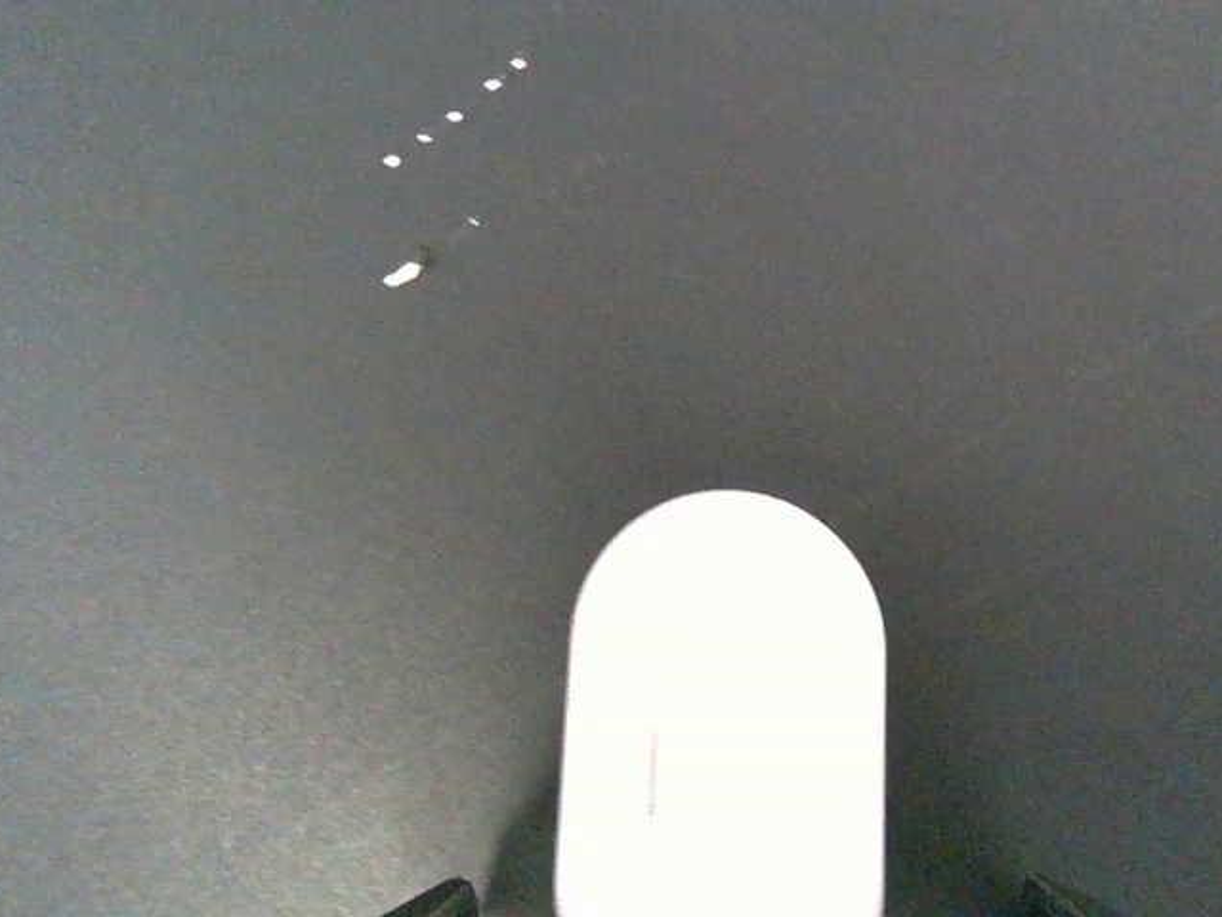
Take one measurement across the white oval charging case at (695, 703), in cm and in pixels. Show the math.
Physical span: about 4.0 cm
Edge pixels: (568, 703), (884, 703)
Span in pixels = 884 - 568 = 316 px
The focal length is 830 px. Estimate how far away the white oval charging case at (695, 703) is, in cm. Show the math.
Depth = focal length * physical span / span in pixels = 830 * 4.0 / 316 = 10.5 cm
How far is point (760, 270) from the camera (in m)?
0.129
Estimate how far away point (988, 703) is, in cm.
11.5
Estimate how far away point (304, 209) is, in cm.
13.5
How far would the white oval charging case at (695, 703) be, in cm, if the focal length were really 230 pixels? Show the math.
Depth = focal length * physical span / span in pixels = 230 * 4.0 / 316 = 2.9 cm
